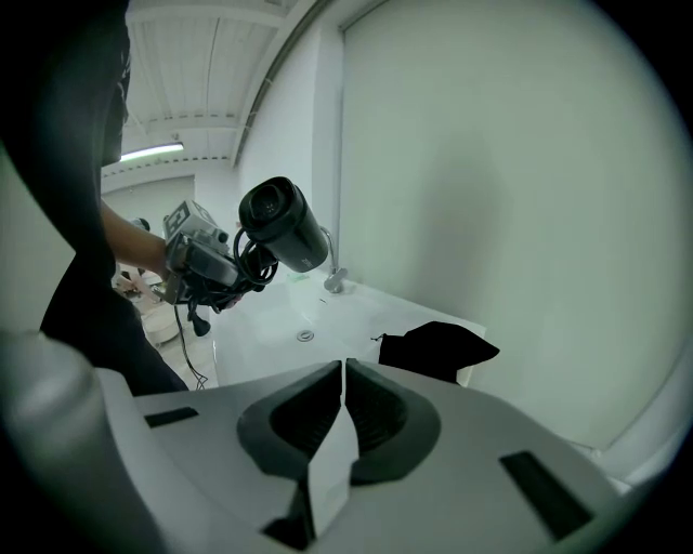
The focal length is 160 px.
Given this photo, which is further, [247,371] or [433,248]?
[433,248]

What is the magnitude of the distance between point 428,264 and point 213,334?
688 mm

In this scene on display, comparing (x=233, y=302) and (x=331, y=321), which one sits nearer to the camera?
(x=233, y=302)

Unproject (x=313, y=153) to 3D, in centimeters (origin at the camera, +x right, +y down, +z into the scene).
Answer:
(-16.2, -60.9, 68.1)

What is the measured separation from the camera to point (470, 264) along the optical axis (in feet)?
1.39

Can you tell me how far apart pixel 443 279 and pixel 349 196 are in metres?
0.58

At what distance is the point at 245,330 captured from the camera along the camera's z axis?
0.58 m

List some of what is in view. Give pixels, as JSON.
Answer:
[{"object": "plug", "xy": [197, 320]}]

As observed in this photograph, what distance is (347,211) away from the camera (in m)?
0.80

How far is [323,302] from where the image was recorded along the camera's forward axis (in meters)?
0.62

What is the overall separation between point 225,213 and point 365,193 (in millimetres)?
4247

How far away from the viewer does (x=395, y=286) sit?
2.173 ft

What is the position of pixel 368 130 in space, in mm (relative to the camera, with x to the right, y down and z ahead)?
(99, -657, 583)

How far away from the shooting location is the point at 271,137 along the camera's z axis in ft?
3.59

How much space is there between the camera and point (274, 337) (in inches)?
22.86

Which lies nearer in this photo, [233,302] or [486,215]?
[233,302]

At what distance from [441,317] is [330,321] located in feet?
1.22

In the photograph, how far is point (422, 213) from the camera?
0.51 m
